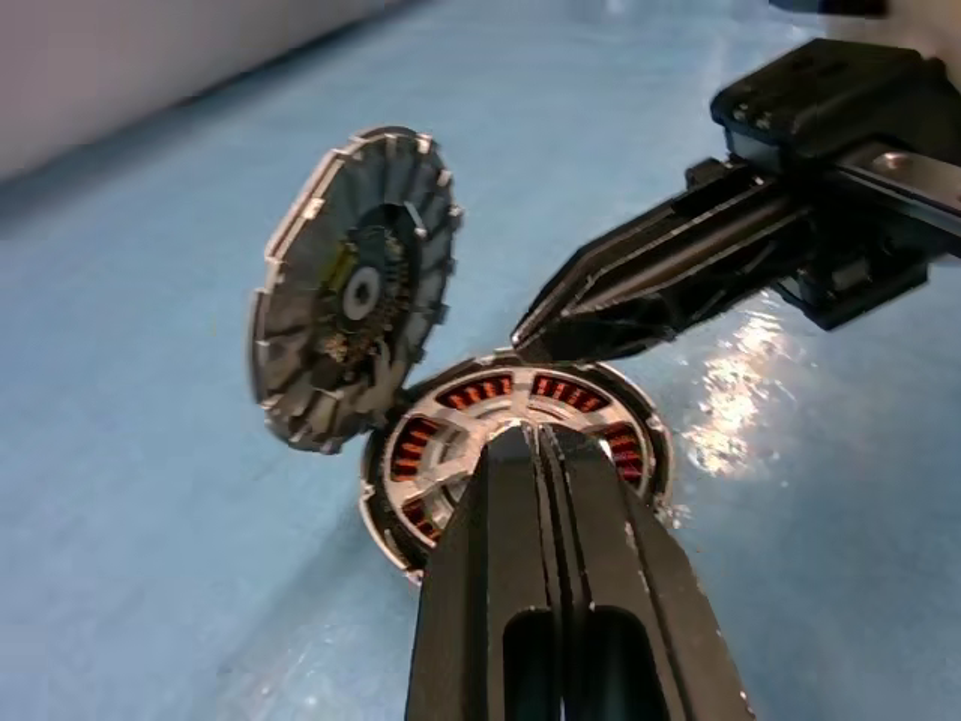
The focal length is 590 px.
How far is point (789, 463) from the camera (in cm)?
20.3
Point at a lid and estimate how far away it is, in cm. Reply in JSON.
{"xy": [349, 307], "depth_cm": 15.2}
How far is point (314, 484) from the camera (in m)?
0.216
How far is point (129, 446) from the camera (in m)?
0.239
